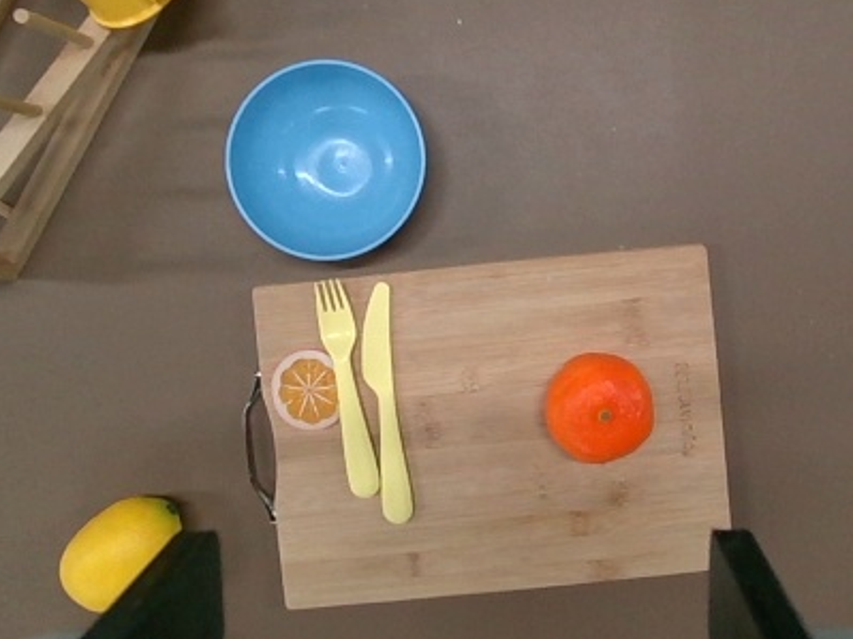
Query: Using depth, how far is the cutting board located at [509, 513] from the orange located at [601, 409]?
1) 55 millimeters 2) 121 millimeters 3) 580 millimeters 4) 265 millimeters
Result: 2)
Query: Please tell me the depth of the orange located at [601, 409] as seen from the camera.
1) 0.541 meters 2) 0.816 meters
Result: 1)
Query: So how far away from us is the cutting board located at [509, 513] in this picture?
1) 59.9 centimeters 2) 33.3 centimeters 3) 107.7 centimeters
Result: 1)
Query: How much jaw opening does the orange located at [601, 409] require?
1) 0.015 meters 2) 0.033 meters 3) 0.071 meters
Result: 3)
